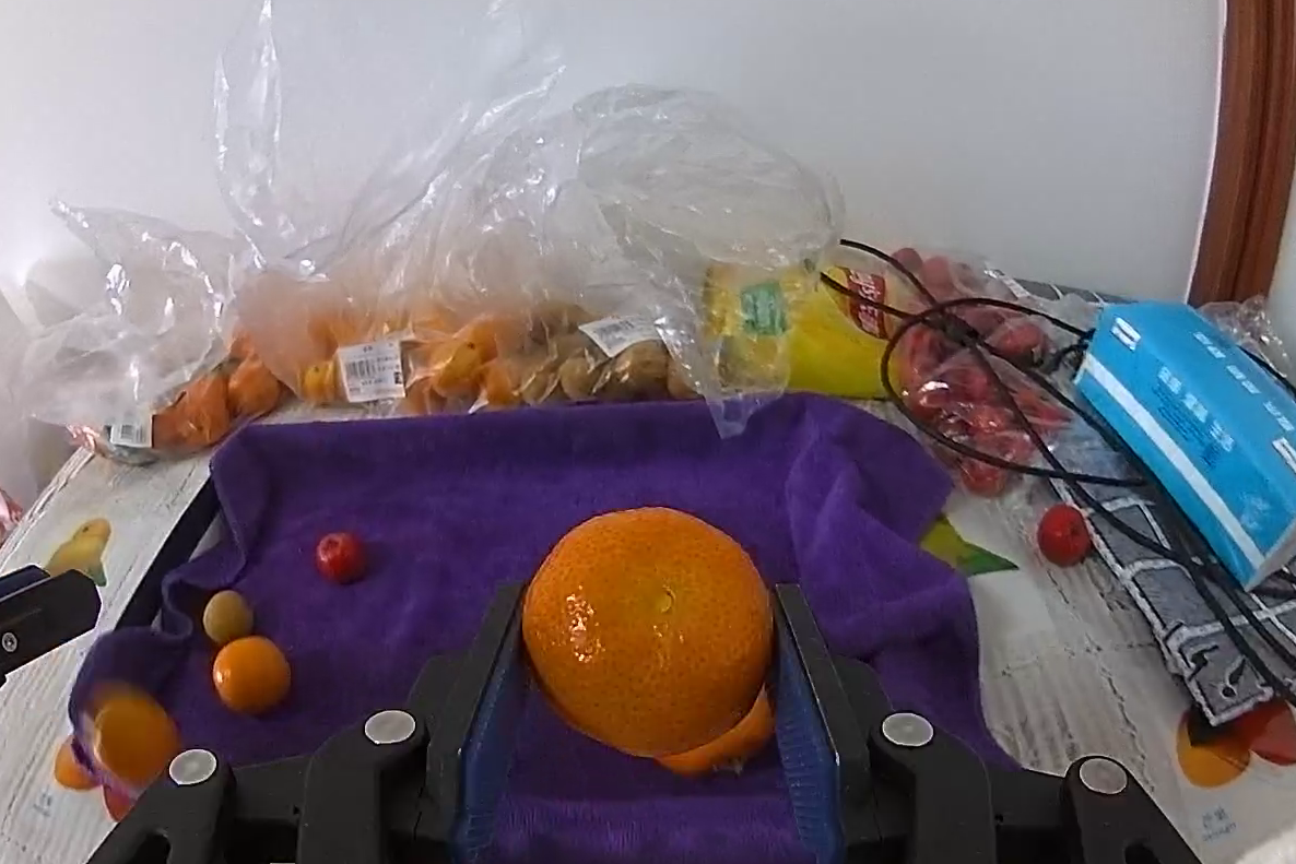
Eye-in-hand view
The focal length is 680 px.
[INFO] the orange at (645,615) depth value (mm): 95
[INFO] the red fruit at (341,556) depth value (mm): 284
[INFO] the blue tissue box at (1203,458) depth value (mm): 234
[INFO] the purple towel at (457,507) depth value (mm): 328
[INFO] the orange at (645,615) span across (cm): 3.9
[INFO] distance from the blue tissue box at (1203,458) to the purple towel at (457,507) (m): 0.367
